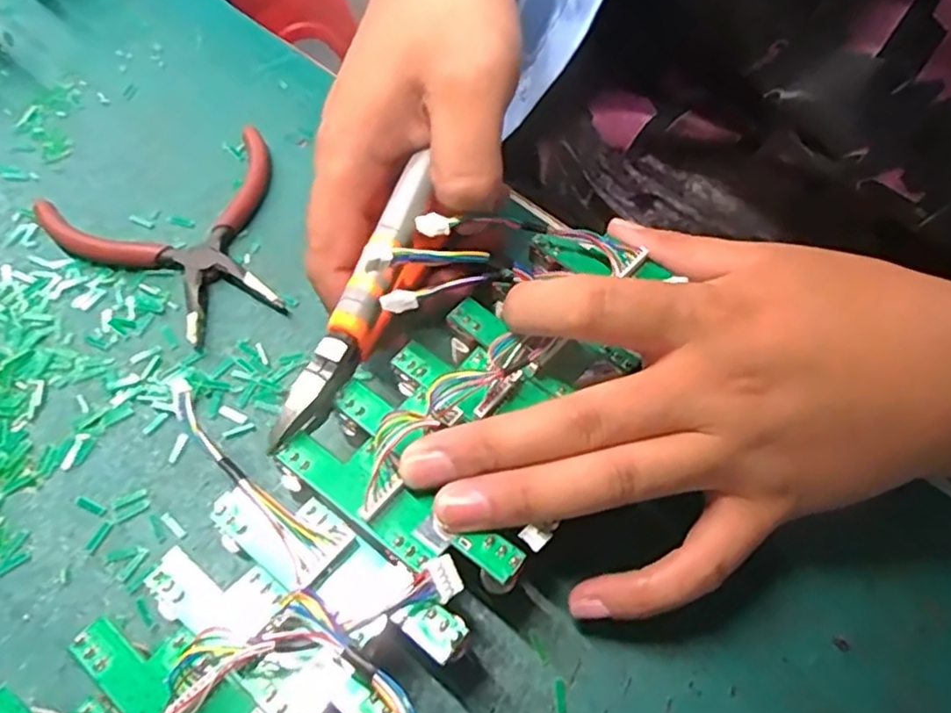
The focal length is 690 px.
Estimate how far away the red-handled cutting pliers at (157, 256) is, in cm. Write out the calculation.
Opposite edges: (44, 231), (269, 152)
True span across the line of sight ~ 10.8 cm
Apparent span = sqrt((269 - 44)**2 + (231 - 152)**2) = 238 px
Depth = focal length * true span / apparent span = 690 * 10.8 / 238 = 31.3 cm
